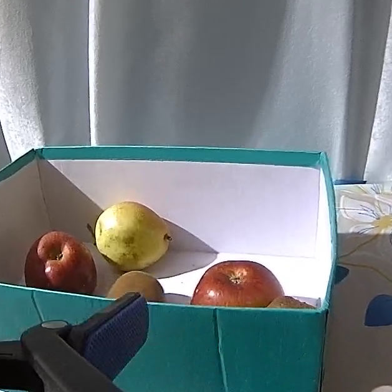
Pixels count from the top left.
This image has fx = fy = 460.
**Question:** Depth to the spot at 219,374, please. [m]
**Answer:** 0.240 meters

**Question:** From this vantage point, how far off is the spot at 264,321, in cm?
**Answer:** 21.6 centimeters

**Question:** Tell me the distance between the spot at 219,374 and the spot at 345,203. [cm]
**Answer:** 31.9 centimeters

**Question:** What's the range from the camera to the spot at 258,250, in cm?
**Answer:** 43.8 centimeters

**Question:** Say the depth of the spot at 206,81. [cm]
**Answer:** 53.2 centimeters

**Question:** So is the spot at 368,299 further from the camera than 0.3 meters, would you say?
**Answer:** yes

